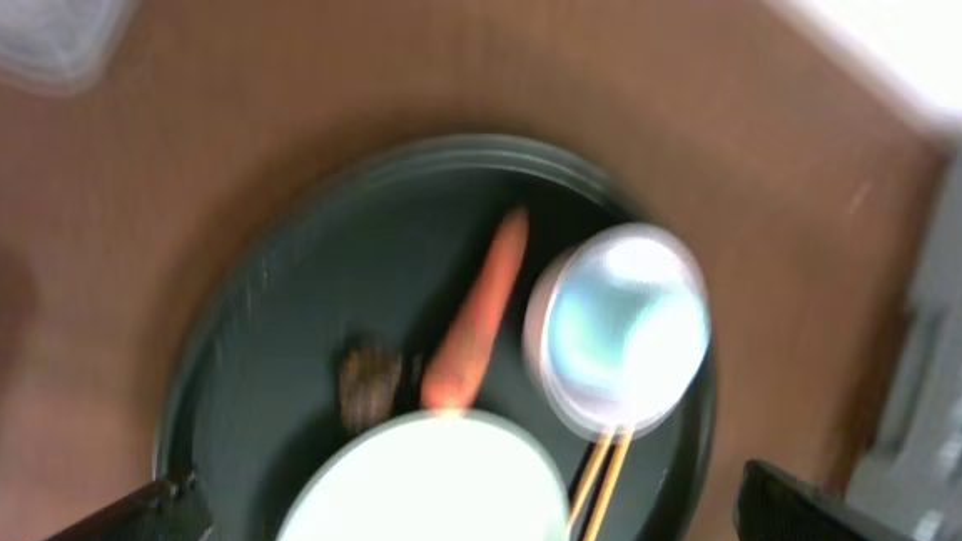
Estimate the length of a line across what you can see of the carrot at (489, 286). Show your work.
Real size: about 13.0 cm
Opposite edges: (441, 407), (520, 209)
Apparent size = sqrt((520 - 441)^2 + (407 - 209)^2) = 213 px
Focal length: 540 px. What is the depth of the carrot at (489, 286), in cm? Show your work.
Distance = focal length * real size / apparent size = 540 * 13.0 / 213 = 33.0 cm
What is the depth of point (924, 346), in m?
0.499
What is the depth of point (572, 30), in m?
0.355
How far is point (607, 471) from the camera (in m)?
0.389
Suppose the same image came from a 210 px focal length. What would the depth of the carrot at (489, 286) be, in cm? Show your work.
Distance = focal length * real size / apparent size = 210 * 13.0 / 213 = 12.8 cm
